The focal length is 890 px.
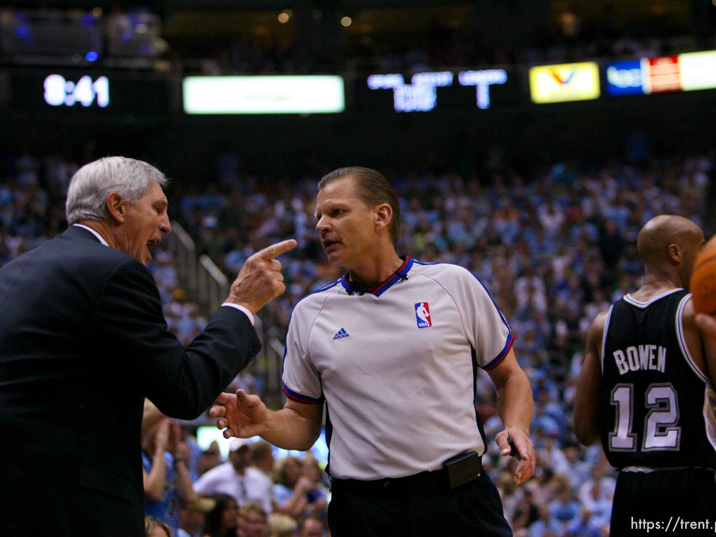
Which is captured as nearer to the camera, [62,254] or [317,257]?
[62,254]

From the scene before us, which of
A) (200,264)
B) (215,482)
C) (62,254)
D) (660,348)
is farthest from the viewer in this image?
(200,264)

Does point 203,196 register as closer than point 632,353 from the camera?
No

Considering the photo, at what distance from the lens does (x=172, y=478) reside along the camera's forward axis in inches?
214

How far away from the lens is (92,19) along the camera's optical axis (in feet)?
68.8

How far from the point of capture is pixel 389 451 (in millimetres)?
3094

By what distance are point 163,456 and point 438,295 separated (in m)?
2.46

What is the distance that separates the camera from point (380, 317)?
3315mm

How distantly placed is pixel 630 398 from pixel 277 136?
21567mm

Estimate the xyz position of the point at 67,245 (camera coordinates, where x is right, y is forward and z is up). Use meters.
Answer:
(-0.94, 2.87, 0.07)

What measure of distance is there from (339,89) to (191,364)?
20440mm

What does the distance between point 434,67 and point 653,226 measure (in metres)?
19.9

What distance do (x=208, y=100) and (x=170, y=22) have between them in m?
6.29

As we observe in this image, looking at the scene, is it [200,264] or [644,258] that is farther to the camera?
[200,264]

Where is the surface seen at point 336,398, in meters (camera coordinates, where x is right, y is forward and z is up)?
(-0.08, 3.29, -0.48)

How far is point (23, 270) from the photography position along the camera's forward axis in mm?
2837

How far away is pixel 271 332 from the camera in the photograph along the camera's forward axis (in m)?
14.4

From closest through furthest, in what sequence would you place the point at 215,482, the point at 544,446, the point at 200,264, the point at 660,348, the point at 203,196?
the point at 660,348, the point at 215,482, the point at 544,446, the point at 200,264, the point at 203,196

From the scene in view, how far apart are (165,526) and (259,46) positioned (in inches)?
873

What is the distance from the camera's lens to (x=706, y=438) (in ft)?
12.0

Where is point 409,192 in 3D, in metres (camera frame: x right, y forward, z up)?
(1.31, 22.74, 1.95)

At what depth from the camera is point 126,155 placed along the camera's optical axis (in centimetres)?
2384

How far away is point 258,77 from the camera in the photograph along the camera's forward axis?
22.0 meters
